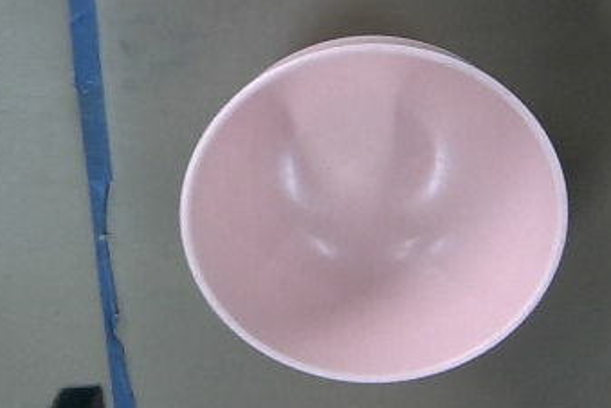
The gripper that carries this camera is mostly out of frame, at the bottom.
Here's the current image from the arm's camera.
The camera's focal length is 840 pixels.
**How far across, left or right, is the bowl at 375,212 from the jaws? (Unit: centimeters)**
right by 1.6 cm

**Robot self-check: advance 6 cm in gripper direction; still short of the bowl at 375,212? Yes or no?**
yes

